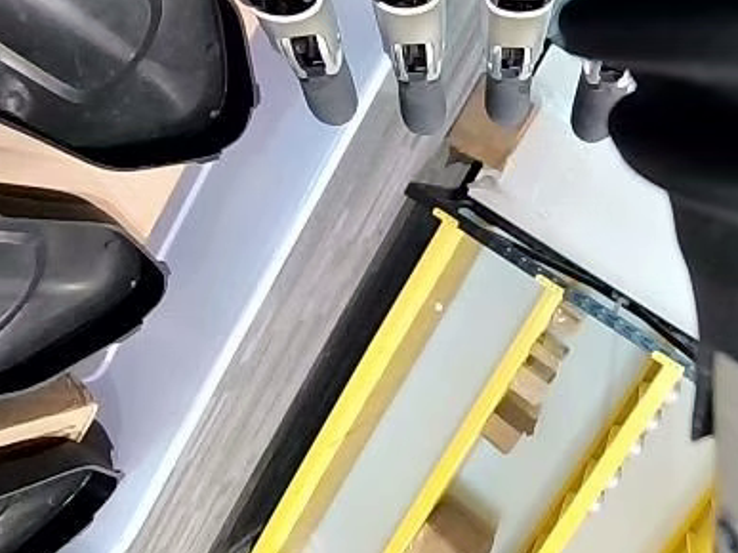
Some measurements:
Q: Need to know the nearer one: point 615,122 or point 16,250.
A: Point 615,122
Q: From where this photo was taken, how far away is point 75,81? Roughly is fine. Spell it out.
A: Thirty-one centimetres
Q: does point 717,307 sit closer to the lens than point 149,37 does
Return a boolean.
A: True
Q: is the camera less than 60 centimetres away from point 176,82
Return a boolean.
A: True
Q: Please tell me the depth of point 571,31 as seen from the camera. Roughly is fine. Spell it out.
A: Seven centimetres
Q: Estimate the real-world distance between point 176,82 and point 717,307. Roughly is fine. Spell it out.
A: Thirty-four centimetres
Q: Estimate the true distance between point 149,37 and point 75,81. Roughly is fine. Spell it out.
A: Four centimetres
